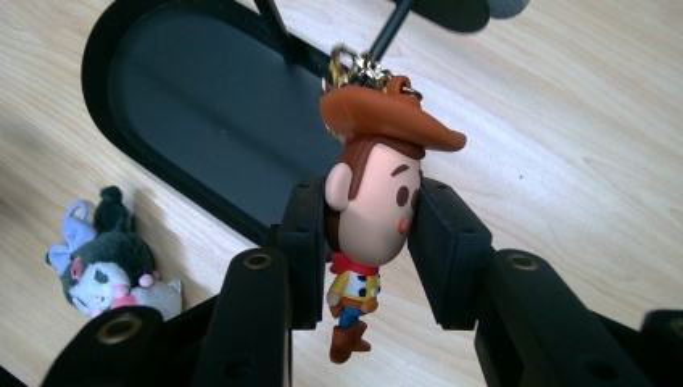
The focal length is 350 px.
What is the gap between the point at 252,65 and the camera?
306mm

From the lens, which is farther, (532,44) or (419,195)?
(532,44)

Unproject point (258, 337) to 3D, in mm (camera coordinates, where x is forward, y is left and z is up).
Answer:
(52, 12, -22)

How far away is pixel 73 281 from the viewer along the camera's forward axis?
26.7 cm

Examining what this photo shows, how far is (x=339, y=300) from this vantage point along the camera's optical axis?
0.314 ft

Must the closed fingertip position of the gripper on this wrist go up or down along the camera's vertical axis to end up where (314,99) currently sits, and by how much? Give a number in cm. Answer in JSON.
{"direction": "up", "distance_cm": 8.7}

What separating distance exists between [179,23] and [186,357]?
33.4 cm

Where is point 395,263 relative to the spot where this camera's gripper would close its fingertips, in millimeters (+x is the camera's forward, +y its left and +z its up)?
(179, -37, -52)

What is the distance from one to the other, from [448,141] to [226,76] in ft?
0.884

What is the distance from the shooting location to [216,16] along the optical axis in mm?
310

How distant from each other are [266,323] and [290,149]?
25.4 cm

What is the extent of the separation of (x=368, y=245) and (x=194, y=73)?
285 millimetres

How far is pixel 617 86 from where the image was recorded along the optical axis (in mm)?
283

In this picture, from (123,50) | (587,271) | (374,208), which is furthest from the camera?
(123,50)

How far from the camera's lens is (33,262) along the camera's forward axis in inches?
12.58

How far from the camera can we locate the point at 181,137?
0.310 meters

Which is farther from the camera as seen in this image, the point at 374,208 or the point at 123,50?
the point at 123,50

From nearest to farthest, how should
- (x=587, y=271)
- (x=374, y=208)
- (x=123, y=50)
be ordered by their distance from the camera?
(x=374, y=208)
(x=587, y=271)
(x=123, y=50)

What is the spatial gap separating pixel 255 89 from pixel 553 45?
0.254m

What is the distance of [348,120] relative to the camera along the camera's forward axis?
9.2cm

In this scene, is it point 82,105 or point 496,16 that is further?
point 82,105

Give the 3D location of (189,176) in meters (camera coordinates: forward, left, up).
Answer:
(0.308, 0.133, 0.015)

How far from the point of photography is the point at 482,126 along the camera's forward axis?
29.1 cm

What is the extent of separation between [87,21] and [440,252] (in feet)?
1.304

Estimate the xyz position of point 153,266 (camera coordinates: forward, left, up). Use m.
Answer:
(0.309, 0.166, -0.065)

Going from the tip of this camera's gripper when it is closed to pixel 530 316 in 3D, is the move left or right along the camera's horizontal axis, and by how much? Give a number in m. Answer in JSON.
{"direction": "right", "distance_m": 0.022}

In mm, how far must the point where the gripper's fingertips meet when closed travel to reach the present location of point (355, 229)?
21
